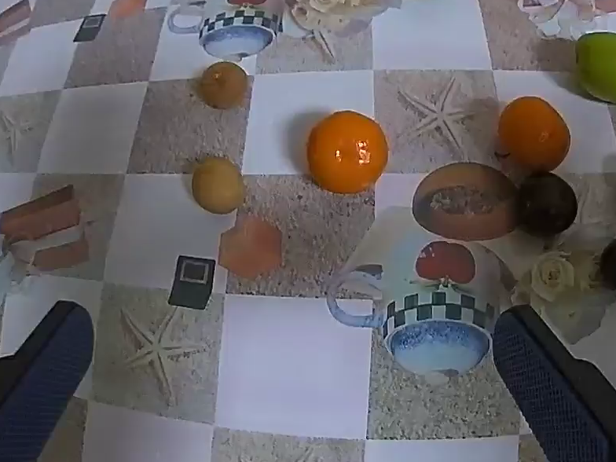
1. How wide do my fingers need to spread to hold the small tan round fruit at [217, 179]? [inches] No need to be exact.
about 1in
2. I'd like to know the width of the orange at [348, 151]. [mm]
about 36mm
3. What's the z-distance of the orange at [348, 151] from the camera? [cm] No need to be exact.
about 21cm
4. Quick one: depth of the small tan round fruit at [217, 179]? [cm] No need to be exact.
about 22cm
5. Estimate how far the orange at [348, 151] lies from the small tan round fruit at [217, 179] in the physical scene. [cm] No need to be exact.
about 6cm
